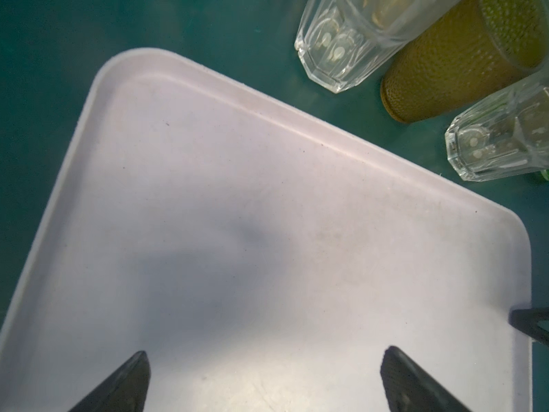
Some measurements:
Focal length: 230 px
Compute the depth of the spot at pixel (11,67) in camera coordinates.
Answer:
0.122 metres.
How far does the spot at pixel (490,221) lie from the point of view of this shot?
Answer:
0.239 metres.
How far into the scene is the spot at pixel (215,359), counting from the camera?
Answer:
0.126 metres.
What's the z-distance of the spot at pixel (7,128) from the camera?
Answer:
0.116 metres.
